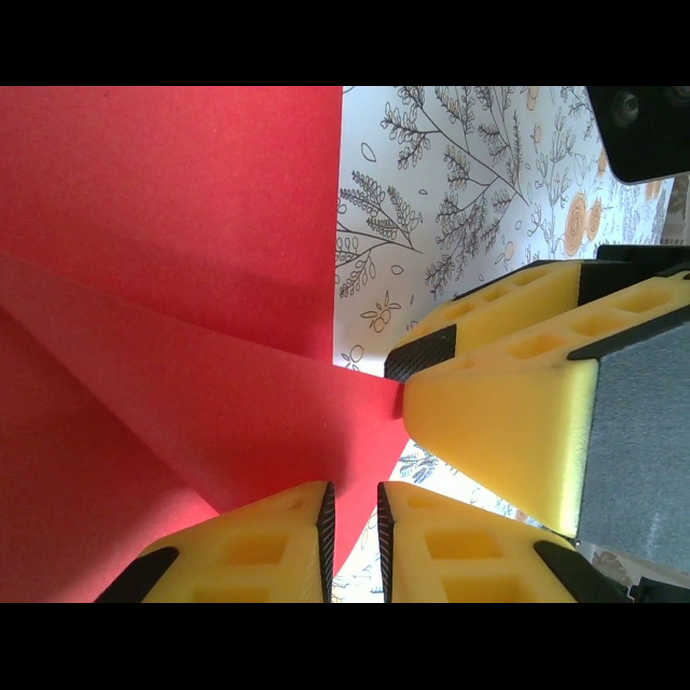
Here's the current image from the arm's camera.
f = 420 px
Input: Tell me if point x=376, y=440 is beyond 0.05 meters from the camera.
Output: yes
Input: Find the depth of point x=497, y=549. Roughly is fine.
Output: 0.06 meters
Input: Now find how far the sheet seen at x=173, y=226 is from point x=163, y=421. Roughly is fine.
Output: 0.04 meters
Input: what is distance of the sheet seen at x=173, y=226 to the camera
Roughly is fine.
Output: 0.08 meters
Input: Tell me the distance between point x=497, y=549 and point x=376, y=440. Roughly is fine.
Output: 0.06 meters
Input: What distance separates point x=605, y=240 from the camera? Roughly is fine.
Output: 0.32 meters
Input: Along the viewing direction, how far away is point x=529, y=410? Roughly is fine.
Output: 0.08 meters
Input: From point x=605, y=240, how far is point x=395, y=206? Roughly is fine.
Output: 0.27 meters
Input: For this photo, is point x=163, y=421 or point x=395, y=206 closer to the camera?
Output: point x=163, y=421
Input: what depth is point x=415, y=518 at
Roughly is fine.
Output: 0.07 meters
